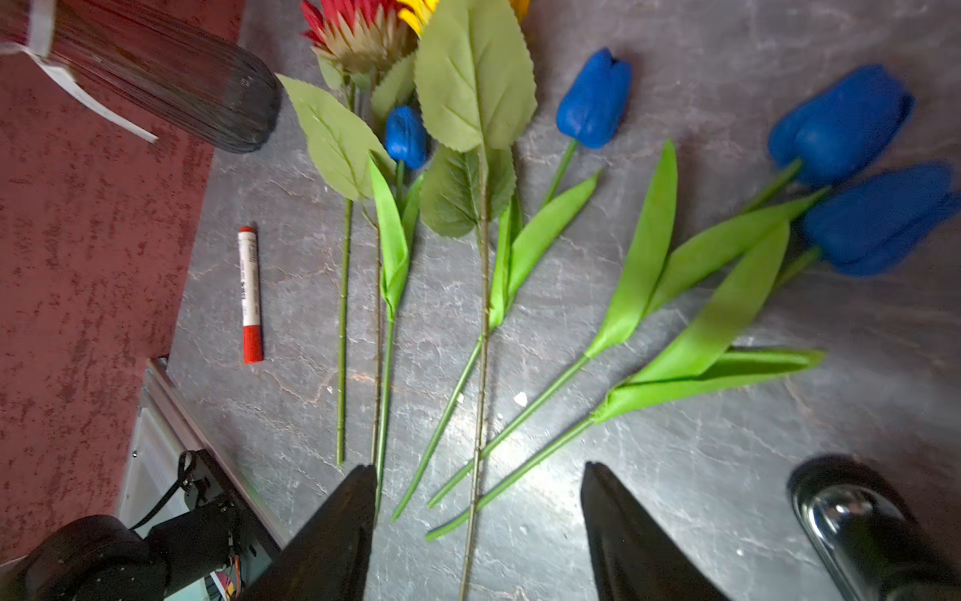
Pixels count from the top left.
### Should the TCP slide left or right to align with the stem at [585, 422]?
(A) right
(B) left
A

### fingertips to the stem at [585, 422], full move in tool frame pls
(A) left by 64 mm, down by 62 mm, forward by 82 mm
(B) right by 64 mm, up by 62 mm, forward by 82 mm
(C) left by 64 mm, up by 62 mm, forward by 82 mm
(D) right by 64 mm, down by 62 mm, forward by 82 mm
D

